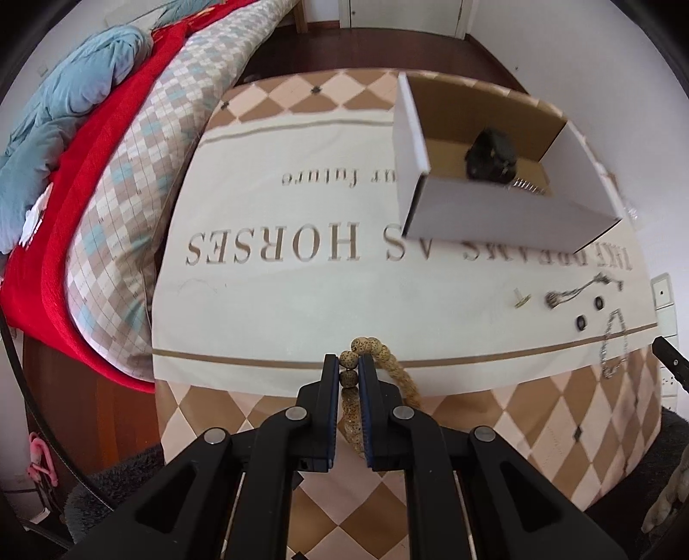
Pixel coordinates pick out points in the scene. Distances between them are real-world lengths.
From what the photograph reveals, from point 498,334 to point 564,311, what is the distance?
0.078 meters

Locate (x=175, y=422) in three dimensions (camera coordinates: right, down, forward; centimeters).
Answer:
(-13.1, 10.0, 15.5)

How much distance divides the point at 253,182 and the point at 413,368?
198 mm

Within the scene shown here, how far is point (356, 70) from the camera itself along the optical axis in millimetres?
261

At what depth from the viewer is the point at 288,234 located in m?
0.194

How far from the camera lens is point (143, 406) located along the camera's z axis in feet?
1.727

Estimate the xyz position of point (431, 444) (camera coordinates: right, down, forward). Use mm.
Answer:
(24, 43, 64)

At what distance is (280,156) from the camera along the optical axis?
21.8 cm

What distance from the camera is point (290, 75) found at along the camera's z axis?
0.263 meters

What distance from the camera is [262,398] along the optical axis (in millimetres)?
161

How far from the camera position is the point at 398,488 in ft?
0.462

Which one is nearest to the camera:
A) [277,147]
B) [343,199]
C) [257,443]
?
[257,443]

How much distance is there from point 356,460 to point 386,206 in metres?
0.186

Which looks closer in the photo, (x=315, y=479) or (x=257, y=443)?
(x=257, y=443)

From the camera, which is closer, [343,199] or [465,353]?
[465,353]

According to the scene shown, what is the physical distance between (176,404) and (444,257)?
0.232m

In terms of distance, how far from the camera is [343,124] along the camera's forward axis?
0.745ft

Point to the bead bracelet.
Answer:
[379,360]
